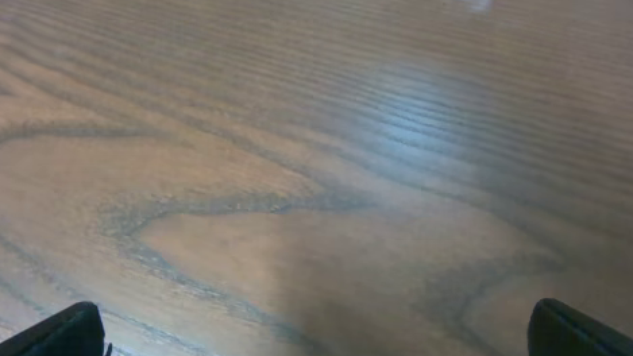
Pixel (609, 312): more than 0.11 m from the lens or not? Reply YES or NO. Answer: YES
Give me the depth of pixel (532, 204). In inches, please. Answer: 7 in
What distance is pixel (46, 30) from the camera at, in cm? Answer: 24 cm
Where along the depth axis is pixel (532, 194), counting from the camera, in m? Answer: 0.19 m
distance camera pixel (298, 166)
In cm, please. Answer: 20 cm
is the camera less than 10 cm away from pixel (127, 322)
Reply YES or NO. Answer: NO
